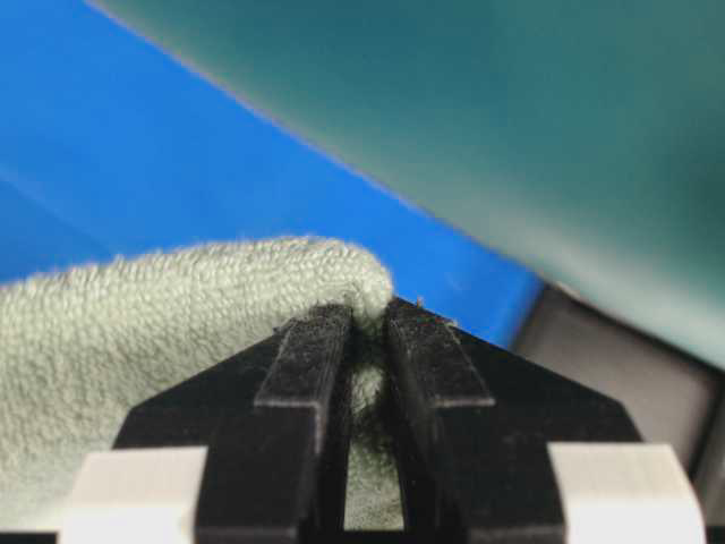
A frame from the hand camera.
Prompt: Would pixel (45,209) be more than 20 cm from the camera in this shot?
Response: yep

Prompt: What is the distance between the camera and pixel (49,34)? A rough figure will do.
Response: The camera is 49 cm from pixel (49,34).

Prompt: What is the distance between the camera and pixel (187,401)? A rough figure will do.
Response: Around 9 cm.

